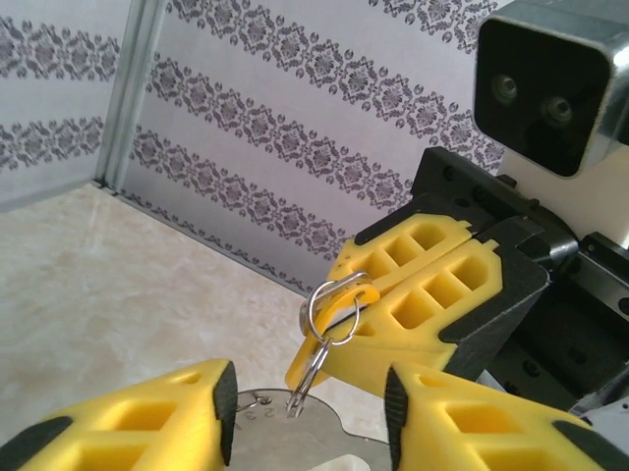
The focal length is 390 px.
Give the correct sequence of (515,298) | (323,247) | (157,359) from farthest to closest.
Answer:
(323,247)
(157,359)
(515,298)

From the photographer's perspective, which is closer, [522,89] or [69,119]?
[522,89]

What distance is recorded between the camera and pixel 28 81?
1.650 ft

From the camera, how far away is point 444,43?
0.556 metres

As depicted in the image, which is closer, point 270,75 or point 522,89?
point 522,89

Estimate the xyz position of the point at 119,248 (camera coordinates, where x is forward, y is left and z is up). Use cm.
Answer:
(55.6, 27.2, -1.4)

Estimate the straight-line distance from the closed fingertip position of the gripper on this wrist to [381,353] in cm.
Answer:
2.7

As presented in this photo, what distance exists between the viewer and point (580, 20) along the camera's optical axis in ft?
0.311

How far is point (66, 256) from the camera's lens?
0.497 m

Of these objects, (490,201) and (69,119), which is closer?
(490,201)

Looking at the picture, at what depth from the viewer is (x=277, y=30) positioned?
0.599 meters

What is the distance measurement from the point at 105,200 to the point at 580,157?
0.682 m

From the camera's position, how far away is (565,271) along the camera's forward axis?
0.433ft

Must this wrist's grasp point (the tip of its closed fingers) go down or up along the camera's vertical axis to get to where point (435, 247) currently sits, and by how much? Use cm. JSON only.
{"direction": "up", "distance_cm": 3.1}

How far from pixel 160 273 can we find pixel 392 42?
1.572 ft

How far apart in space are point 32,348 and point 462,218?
418 millimetres

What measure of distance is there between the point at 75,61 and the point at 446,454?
68.0 centimetres

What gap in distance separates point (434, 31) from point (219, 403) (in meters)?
0.612

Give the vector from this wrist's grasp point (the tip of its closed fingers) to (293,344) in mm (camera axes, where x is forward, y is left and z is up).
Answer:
(448, 21, -115)

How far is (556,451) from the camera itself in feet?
0.186

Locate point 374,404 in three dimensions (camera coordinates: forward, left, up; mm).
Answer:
(508, -88, -219)

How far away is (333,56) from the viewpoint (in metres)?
0.595

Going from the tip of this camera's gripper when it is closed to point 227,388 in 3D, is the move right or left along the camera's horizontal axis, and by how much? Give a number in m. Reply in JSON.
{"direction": "left", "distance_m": 0.020}

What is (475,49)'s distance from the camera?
21.68 inches

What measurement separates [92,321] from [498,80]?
45.6cm

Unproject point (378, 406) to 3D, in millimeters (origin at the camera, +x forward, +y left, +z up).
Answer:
(509, -94, -223)

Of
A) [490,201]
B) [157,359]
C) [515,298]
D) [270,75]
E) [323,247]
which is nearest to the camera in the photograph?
[515,298]
